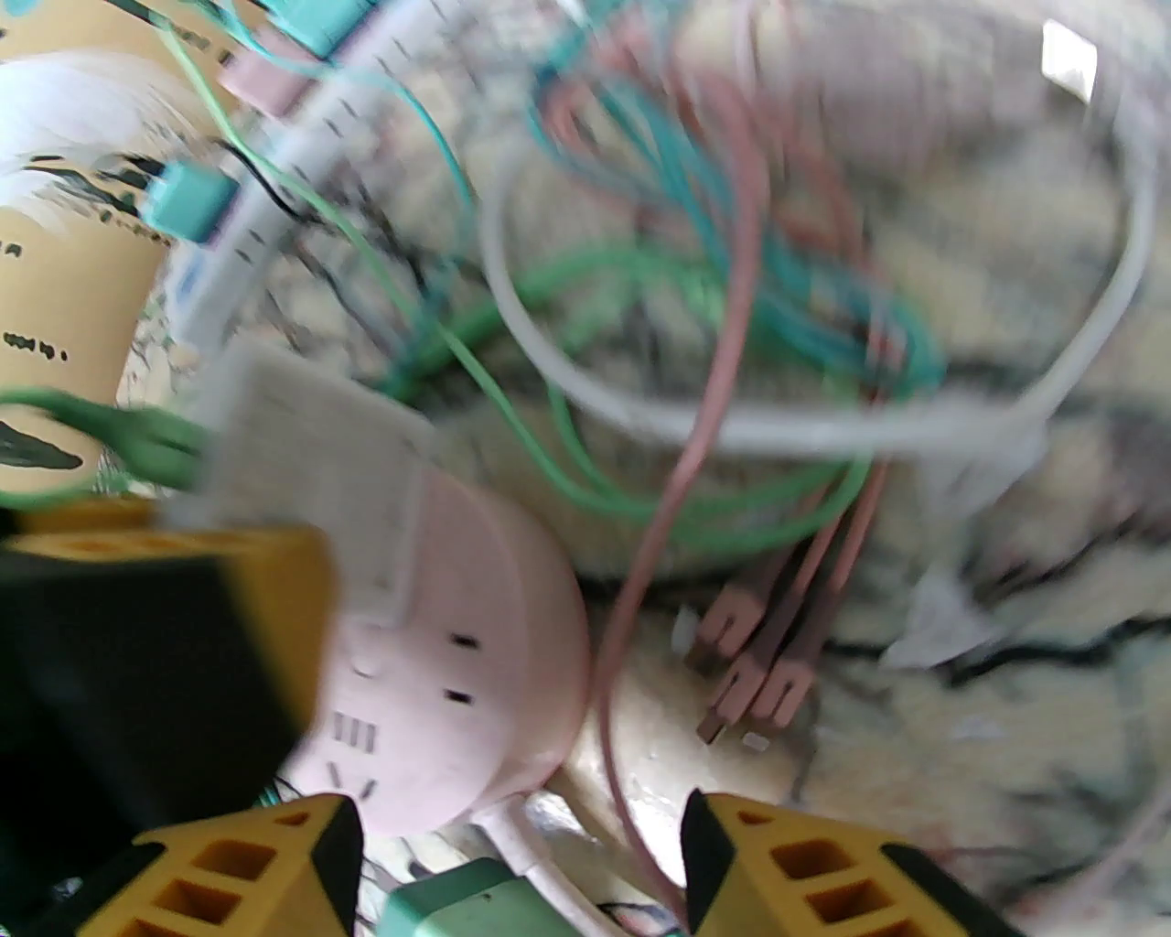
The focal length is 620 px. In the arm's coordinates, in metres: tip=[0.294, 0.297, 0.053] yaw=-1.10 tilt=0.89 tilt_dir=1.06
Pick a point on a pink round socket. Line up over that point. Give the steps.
Pink round socket: at (457, 659)
Where the gripper would land: (666, 726)
Gap right in the picture ≈ -0.036 m
Gap up in the picture ≈ 0.018 m
Picture right, in the arm's axes = (cos(yaw), sin(yaw)) = (cos(-1.10), sin(-1.10)) = (0.454, -0.891)
Picture up, in the arm's axes = (-sin(yaw), cos(yaw)) = (0.891, 0.454)
Move = gap right × picture right + gap up × picture up = -0.036 × (0.454, -0.891) + 0.018 × (0.891, 0.454) = (0.000, 0.040) m
Goal = tip + move = (0.294, 0.297) + (0.000, 0.040) = (0.294, 0.337) m
Length of the move = √(0.000² + 0.040²) = 0.040 m
Lined up already (within 0.02 m)? 0.040 ≥ 0.02, so no
